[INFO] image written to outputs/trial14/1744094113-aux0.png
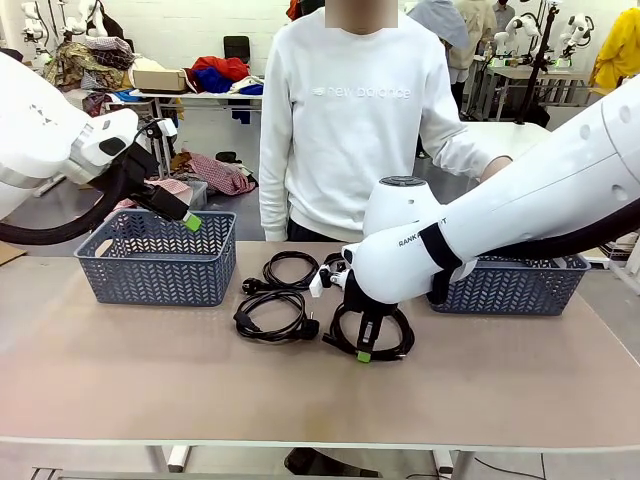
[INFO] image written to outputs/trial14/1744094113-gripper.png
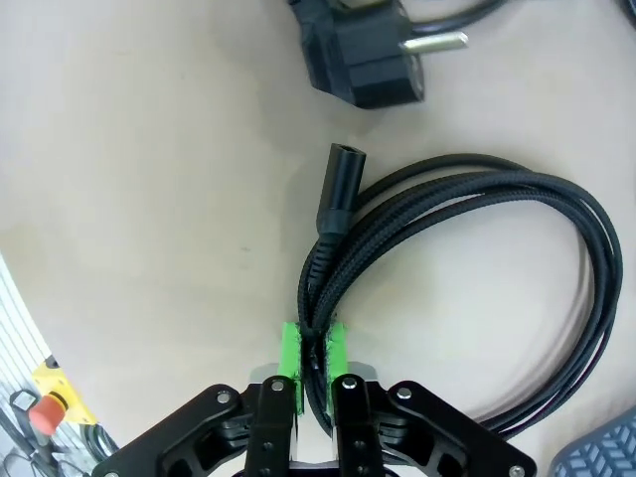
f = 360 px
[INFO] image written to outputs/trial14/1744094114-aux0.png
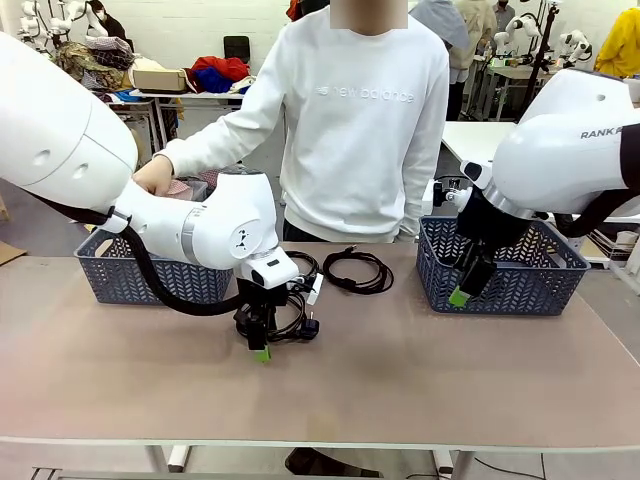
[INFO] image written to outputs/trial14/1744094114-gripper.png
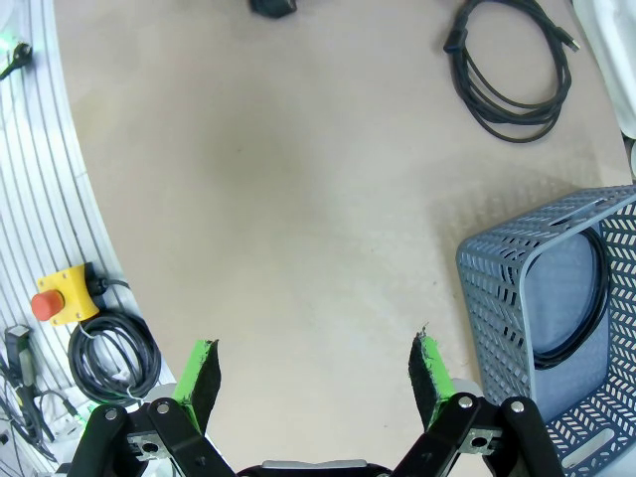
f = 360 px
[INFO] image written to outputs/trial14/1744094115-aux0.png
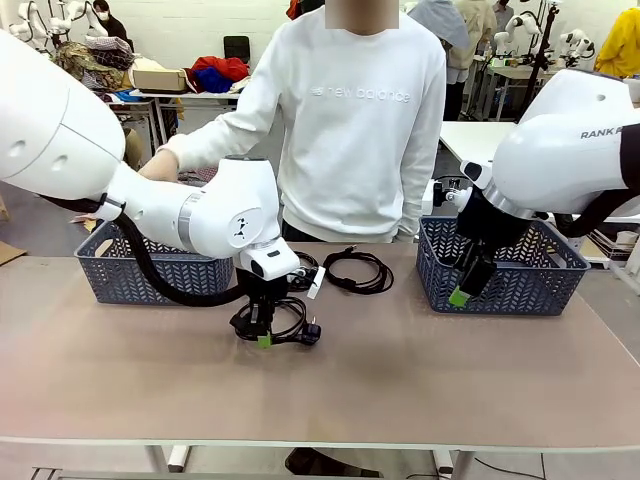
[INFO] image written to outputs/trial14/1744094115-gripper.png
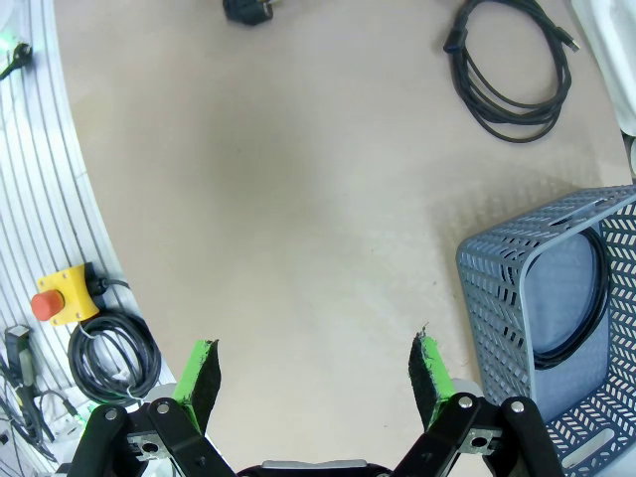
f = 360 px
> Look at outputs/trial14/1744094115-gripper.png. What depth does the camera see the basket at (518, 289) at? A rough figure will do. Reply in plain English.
206 mm.
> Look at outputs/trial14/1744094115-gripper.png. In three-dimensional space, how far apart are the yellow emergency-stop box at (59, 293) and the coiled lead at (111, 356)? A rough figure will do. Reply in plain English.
~130 mm
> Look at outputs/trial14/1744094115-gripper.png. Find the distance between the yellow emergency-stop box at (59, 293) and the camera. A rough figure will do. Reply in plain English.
Its depth is about 390 mm.
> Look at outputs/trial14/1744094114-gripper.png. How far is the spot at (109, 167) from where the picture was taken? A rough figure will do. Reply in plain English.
The spot at (109, 167) sits about 298 mm away.
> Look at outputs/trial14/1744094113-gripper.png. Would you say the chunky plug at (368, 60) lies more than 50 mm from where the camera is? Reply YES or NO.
YES
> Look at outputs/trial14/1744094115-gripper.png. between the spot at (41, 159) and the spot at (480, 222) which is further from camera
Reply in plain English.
The farther one is the spot at (41, 159).
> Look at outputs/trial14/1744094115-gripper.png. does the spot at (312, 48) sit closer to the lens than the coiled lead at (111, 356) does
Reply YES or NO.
YES
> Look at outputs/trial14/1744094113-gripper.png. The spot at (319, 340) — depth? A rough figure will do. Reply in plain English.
Around 146 mm.
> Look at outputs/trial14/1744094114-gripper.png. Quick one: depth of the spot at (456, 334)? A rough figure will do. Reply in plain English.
About 339 mm from the camera.
